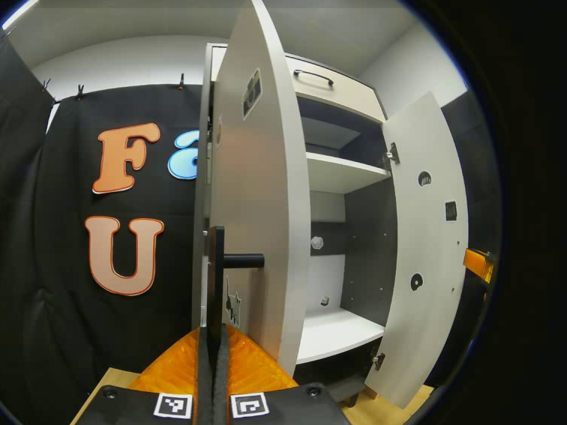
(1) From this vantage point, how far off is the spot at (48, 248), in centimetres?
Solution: 72.6
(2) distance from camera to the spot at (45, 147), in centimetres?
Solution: 78.6
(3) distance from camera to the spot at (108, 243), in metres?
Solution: 0.803
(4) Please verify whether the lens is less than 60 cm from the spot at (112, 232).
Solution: No
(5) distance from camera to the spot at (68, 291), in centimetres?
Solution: 73.8
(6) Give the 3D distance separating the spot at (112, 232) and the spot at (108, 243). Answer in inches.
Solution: 2.4
